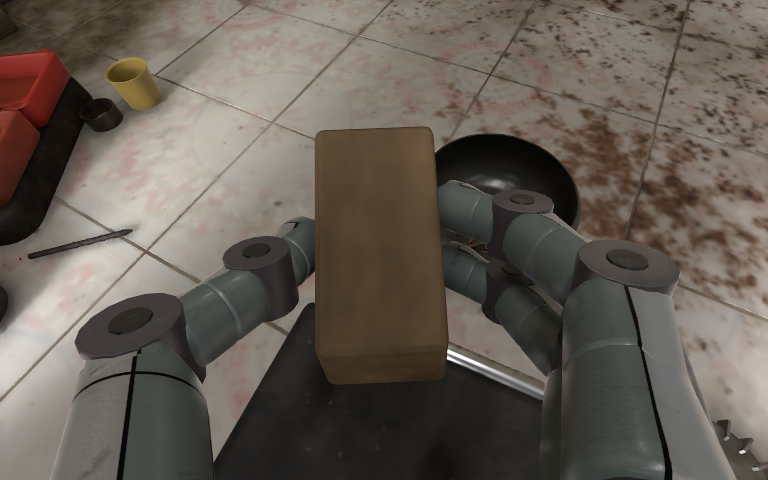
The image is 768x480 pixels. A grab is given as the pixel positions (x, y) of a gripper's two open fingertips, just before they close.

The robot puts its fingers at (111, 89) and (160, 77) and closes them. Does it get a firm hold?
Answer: Yes

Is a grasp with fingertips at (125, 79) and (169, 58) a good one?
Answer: No

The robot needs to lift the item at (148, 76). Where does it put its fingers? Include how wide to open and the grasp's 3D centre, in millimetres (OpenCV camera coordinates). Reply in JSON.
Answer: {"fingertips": [[111, 95], [159, 74]], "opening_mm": 90, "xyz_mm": [-455, -286, 681]}

